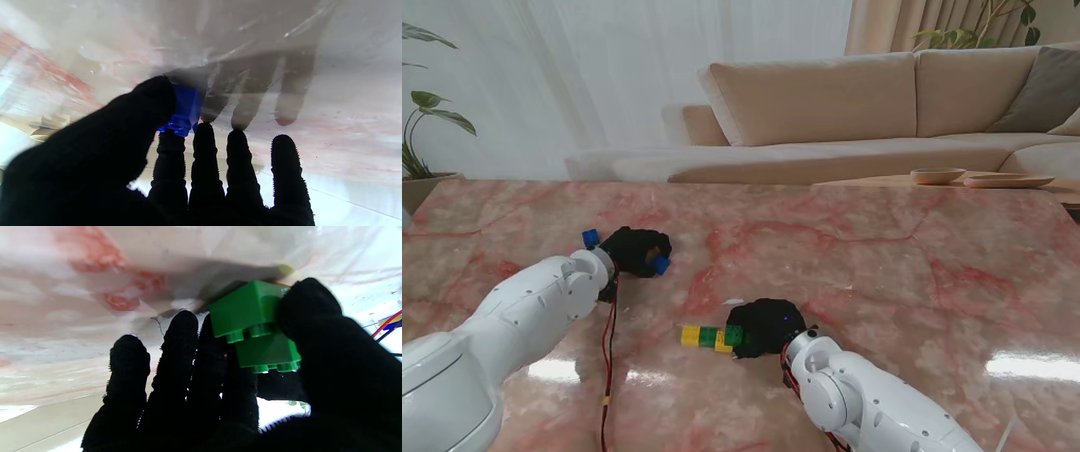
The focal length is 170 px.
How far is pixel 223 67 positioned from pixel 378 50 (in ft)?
0.18

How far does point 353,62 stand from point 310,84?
18mm

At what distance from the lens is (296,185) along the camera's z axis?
0.11m

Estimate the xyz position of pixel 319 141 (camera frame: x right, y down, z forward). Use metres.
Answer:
(0.097, 0.022, 0.143)

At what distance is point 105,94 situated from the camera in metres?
0.15

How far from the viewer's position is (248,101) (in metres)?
0.11

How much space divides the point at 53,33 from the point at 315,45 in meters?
0.12

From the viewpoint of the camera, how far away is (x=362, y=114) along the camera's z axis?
0.09 meters

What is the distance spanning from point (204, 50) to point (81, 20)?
0.176ft

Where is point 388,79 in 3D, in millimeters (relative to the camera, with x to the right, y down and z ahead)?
(71, -14, 65)

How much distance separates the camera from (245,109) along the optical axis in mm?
118

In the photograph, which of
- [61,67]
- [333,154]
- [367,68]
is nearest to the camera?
[367,68]

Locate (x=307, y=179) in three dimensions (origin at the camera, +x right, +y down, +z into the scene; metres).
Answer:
(0.177, 0.109, 0.292)

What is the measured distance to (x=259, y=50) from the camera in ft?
0.22

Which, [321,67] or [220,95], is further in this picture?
[220,95]

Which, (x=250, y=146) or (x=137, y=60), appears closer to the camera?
(x=137, y=60)

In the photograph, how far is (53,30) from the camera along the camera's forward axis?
8.2 centimetres

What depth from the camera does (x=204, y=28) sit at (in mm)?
62

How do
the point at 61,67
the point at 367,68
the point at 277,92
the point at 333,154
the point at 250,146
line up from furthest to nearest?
the point at 250,146 > the point at 333,154 > the point at 61,67 > the point at 277,92 > the point at 367,68

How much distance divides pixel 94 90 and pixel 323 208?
36.4cm

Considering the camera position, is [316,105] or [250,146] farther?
[250,146]

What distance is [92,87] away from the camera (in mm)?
141

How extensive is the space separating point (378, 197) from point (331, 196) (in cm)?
6.2
